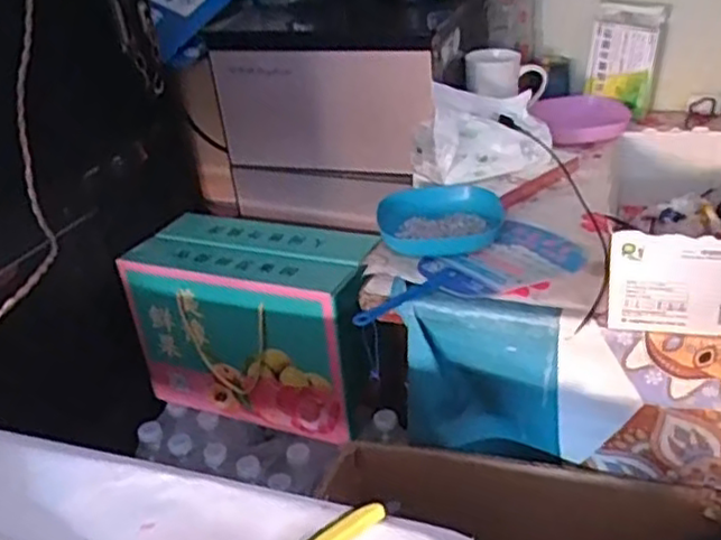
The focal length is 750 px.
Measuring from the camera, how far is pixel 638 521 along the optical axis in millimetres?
747

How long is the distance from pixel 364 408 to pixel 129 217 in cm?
40.5

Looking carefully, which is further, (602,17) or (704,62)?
(704,62)

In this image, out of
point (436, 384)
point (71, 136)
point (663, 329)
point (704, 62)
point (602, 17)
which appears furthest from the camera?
point (704, 62)

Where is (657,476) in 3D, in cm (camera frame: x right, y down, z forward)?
(29.8, 20.7, 74.3)

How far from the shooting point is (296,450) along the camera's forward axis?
101.1 cm

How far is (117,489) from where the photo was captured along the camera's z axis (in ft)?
1.897

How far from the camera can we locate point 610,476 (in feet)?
2.474

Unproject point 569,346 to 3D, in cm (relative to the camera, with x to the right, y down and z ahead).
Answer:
(19.1, 7.0, 68.3)

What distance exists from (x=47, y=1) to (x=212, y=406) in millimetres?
553

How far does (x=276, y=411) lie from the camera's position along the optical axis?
3.347 ft

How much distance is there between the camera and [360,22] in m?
1.028

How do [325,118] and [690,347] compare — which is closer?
[690,347]

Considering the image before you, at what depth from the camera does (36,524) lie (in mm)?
556

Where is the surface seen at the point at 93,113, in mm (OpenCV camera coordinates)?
(-327, -192, 940)

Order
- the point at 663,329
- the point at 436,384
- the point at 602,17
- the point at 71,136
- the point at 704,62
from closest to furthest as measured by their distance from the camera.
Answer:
the point at 663,329
the point at 436,384
the point at 71,136
the point at 602,17
the point at 704,62

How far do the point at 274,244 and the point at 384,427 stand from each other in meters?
0.290

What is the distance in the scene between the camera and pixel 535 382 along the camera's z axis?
0.723m

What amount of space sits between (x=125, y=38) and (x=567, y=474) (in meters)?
0.744

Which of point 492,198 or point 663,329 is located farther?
point 492,198

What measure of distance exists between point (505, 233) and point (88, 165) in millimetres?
516

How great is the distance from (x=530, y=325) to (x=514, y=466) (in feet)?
0.573

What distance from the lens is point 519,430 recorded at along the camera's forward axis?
0.807 meters
